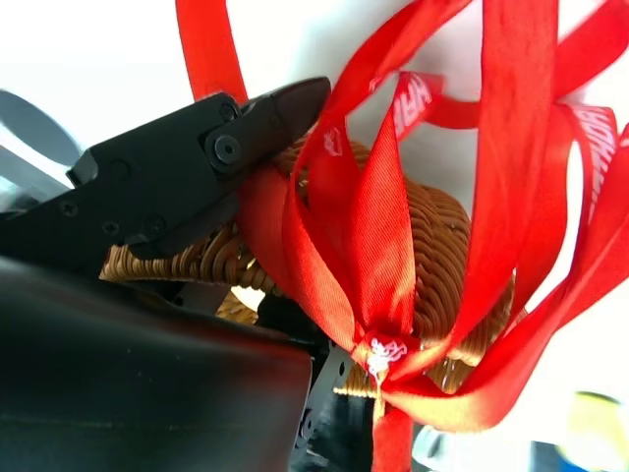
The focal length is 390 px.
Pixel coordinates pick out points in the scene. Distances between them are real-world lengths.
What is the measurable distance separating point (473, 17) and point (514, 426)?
46.3 cm

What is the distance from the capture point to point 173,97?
0.23 meters

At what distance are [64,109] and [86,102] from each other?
0.105 ft

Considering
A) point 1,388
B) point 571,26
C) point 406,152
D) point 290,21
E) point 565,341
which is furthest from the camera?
point 565,341

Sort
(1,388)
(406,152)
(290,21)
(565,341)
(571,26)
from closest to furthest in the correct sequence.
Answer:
(1,388)
(571,26)
(290,21)
(406,152)
(565,341)

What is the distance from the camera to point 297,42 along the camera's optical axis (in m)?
0.17

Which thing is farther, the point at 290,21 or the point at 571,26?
the point at 290,21

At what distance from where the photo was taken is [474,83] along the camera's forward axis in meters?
0.16

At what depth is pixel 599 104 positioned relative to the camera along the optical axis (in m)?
0.14

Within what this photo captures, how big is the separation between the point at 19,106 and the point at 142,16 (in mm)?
186

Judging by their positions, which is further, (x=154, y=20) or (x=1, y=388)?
(x=154, y=20)

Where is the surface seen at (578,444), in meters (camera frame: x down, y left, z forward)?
(0.180, -0.228, 0.334)

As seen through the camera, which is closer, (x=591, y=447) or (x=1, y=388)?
(x=1, y=388)

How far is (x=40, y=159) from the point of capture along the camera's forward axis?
14.51 inches

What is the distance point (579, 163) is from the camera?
173mm

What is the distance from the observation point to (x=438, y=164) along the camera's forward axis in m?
0.20

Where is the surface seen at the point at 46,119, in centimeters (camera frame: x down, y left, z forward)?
(-9.6, 21.7, 30.7)

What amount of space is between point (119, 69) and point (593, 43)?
238 mm

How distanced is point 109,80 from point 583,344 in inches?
15.52

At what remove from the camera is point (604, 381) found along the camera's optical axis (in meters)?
0.34

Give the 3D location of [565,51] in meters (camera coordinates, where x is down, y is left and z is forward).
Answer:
(-0.065, -0.086, 0.132)

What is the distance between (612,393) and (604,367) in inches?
2.08

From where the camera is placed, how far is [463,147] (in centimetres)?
19.1
